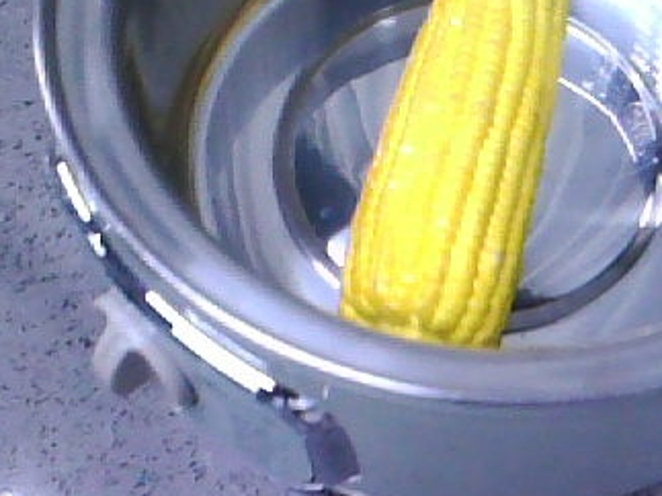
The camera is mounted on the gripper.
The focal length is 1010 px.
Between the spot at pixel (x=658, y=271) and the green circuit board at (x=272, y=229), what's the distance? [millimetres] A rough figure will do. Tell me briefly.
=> I don't see the green circuit board anywhere in the frame.
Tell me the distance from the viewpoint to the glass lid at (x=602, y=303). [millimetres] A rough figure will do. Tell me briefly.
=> I can't find the glass lid in this picture.
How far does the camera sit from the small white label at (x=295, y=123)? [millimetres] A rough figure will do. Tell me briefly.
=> I can't spot any small white label.
